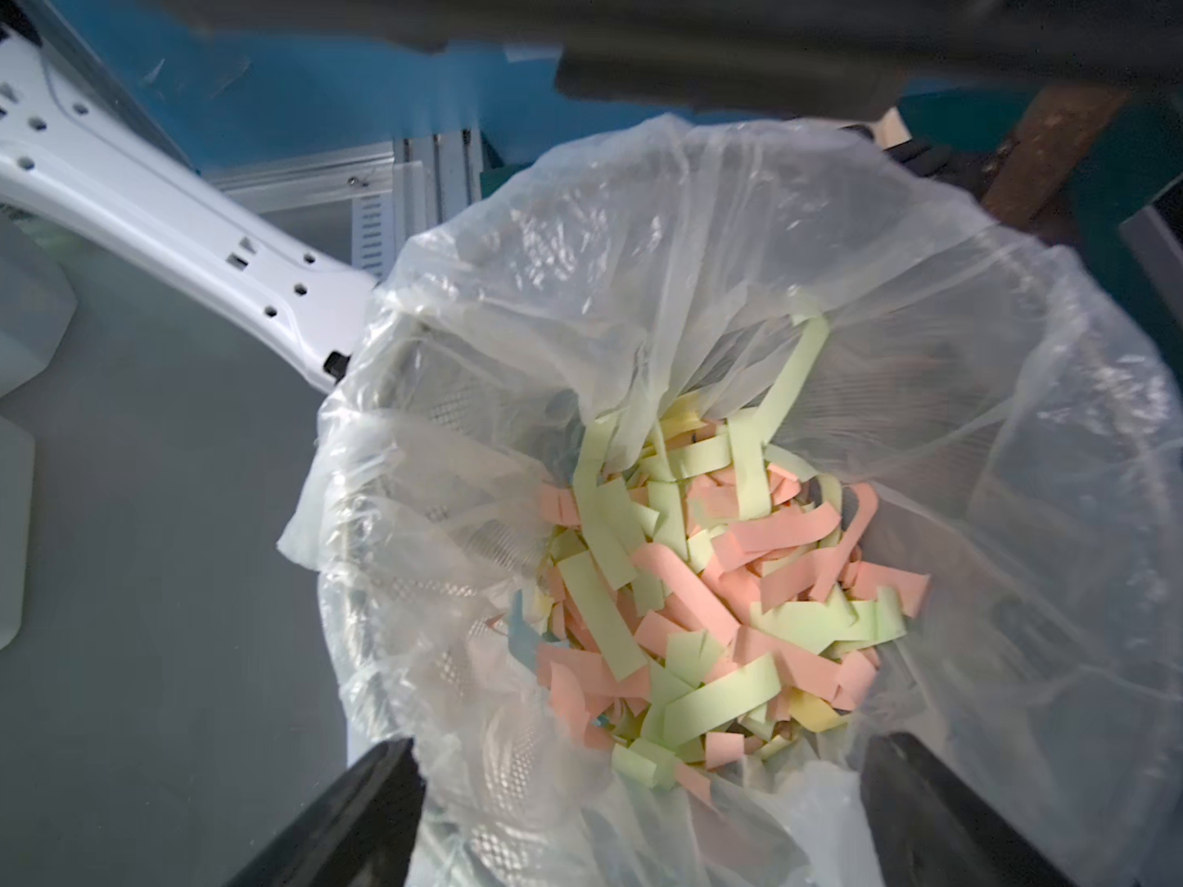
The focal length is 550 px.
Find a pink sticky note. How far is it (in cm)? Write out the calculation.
Location: (652, 558)
Endpoints: (641, 546), (736, 633)
Size in the image = √((736 - 641)² + (633 - 546)²) = 129 px
Actual size ≈ 6.8 cm
Distance = focal length · actual size / size in the image = 550 · 6.8 / 129 = 29.0 cm
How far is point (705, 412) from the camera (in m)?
0.33
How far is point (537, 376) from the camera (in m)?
0.23
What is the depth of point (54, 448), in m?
0.47
